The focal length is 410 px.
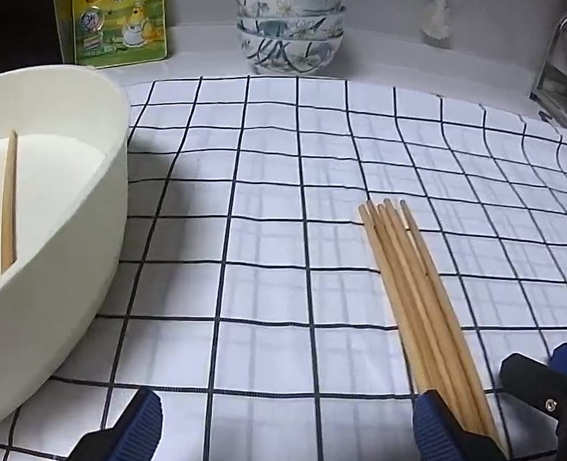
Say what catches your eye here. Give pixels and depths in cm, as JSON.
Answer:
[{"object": "glossy yellow-green refill pouch", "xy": [117, 2], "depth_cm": 43.7}]

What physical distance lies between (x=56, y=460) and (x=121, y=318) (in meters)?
0.08

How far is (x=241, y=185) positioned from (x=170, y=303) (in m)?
0.11

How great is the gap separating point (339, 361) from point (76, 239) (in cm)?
12.8

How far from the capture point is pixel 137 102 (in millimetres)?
362

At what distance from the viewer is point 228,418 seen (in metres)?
0.16

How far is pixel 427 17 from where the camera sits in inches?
18.64

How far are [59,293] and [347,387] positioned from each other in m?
0.13

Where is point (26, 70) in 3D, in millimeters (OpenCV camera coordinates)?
(-198, -133, 255)

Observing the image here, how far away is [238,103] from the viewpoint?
36.2 cm

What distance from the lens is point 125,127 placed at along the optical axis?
6.95 inches

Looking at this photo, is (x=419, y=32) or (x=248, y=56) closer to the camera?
(x=248, y=56)

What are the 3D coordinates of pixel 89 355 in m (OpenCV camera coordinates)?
(-0.095, 0.058, 0.175)

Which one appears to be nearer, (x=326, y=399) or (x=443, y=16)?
(x=326, y=399)

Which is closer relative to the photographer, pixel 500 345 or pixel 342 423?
pixel 342 423

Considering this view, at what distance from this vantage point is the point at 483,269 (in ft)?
0.78

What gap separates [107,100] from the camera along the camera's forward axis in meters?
0.23

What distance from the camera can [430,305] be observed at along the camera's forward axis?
0.675 ft
